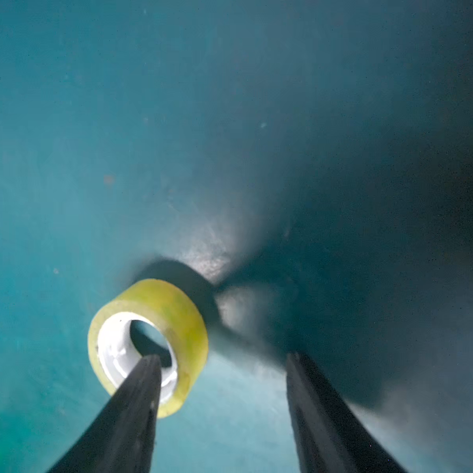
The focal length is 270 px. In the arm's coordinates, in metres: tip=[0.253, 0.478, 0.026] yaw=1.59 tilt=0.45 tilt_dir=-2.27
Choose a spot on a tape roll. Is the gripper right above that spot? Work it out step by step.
Tape roll: pixel (166, 311)
Spot straight below the gripper: (226, 362)
Error right in the picture: about -0.017 m
Error up in the picture: about 0.024 m
Picture right, in the arm's axes = (cos(yaw), sin(yaw)) = (cos(1.59), sin(1.59)) = (-0.019, 1.000)
Picture up, in the arm's axes = (-sin(yaw), cos(yaw)) = (-1.000, -0.019)
Move = error right * picture right + error up * picture up = -0.017 * (-0.019, 1.000) + 0.024 * (-1.000, -0.019) = (-0.024, -0.017) m
New position = tip + move = (0.253, 0.478) + (-0.024, -0.017) = (0.229, 0.461) m
Length of the move = sqrt((-0.024)^2 + (-0.017)^2) = 0.029 m
Lined up (within 0.02 m)? 0.029 >= 0.02, so no
